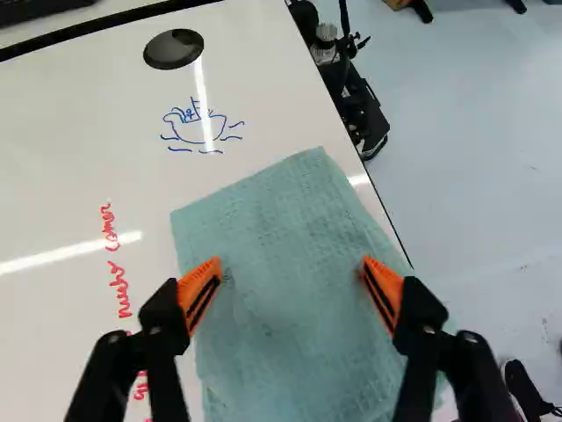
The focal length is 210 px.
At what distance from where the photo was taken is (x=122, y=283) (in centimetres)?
19.9

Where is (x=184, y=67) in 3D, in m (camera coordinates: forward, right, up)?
(0.293, -0.146, 0.214)

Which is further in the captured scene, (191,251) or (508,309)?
(508,309)

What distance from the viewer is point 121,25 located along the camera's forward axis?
0.332 meters

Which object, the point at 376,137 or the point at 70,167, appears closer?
the point at 70,167

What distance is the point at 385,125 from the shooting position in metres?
1.039

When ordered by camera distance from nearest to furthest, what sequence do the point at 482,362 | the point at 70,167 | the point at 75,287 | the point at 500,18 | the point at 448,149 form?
the point at 482,362 → the point at 75,287 → the point at 70,167 → the point at 448,149 → the point at 500,18

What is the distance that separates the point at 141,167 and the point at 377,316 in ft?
0.945

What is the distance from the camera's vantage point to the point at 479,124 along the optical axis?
1186 mm

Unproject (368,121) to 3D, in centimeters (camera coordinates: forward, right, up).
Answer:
(102.4, 39.1, 47.6)

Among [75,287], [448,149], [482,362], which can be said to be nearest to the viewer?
[482,362]

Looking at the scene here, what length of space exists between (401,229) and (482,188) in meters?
0.500

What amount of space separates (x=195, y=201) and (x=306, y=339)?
173mm

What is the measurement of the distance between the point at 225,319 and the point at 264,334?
0.118 ft

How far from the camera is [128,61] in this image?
29.9 cm

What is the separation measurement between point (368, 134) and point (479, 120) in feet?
2.490

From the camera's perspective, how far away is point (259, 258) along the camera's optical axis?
0.192m

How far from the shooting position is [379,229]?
7.92 inches

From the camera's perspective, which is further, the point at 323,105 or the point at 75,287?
the point at 323,105

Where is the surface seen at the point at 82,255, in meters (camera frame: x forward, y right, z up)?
(0.208, -0.207, -0.037)

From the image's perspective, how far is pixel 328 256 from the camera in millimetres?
191

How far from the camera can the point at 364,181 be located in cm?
23.1

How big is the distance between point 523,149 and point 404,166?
2.316 ft
